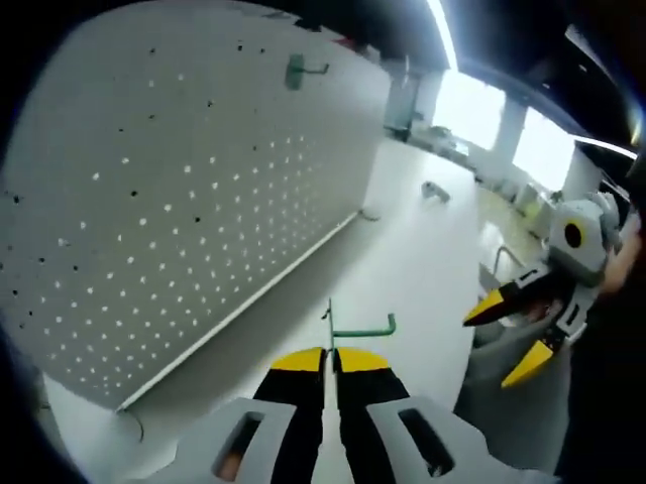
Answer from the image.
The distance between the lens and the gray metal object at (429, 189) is 74.4 centimeters.
